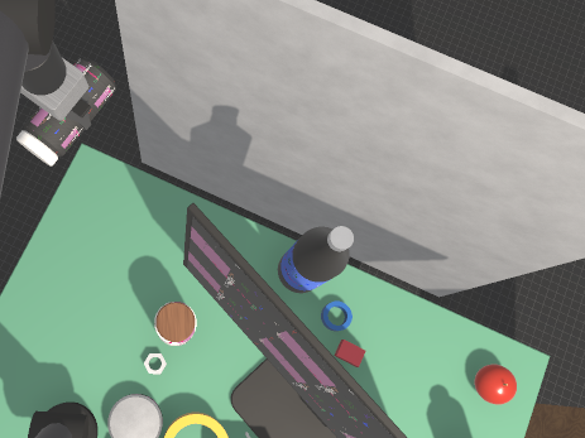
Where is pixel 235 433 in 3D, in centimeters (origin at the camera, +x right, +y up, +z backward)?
(-9.2, -34.2, -109.0)

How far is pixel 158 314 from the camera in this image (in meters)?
0.99

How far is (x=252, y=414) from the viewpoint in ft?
3.58

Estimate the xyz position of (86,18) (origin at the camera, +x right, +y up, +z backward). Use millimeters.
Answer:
(-606, 595, -1918)

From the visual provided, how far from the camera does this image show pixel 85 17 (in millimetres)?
1918

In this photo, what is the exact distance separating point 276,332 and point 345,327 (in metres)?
0.40

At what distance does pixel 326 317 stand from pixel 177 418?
29.0 centimetres

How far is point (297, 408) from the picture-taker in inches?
43.52

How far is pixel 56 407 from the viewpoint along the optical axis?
101.9 centimetres

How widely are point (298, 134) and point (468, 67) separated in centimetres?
41.7

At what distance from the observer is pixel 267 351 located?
0.93 m

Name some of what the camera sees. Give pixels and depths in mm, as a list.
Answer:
- jar [174,323]: 993 mm
- block [350,352]: 1130 mm
- monitor [316,384]: 787 mm

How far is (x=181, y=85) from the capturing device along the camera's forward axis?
1234mm

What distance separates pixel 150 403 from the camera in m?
1.04
